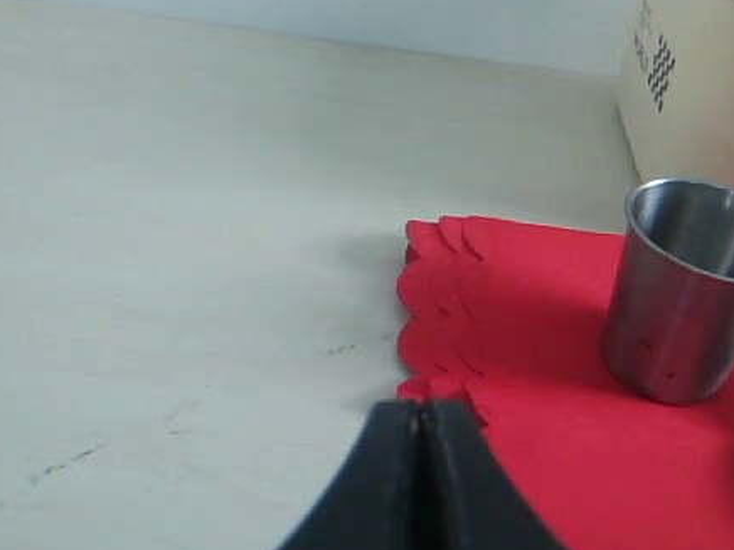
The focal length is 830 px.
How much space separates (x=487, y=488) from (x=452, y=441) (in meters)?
0.011

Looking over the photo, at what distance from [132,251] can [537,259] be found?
20.2 cm

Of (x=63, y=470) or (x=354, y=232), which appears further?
(x=354, y=232)

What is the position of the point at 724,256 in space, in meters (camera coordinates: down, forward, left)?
(-0.008, 0.349, -0.154)

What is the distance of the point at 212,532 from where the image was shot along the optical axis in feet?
0.965

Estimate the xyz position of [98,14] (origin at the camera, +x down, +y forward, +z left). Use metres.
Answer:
(-0.200, 0.645, 0.205)

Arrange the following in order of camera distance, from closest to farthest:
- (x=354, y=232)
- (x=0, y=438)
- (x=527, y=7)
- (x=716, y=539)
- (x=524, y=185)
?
(x=716, y=539) < (x=0, y=438) < (x=354, y=232) < (x=524, y=185) < (x=527, y=7)

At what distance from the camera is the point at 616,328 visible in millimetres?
346

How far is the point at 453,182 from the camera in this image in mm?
497

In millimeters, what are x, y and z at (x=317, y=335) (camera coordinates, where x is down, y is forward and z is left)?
(27, 377, 22)

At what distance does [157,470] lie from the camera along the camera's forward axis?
1.029ft

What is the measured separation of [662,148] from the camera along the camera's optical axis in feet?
1.504

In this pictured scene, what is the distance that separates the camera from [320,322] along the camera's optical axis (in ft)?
1.265

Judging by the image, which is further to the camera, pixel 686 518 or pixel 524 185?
pixel 524 185

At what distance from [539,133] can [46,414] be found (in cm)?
36.3

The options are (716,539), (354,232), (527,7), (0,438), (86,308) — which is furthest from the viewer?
(527,7)

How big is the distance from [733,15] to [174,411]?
31.3 cm

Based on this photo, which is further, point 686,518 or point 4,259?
point 4,259

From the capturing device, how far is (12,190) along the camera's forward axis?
1.470 feet

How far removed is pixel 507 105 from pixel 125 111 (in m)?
0.260

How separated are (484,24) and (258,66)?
0.179m

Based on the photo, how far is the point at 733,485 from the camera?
1.031ft

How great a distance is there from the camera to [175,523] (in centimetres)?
29.6
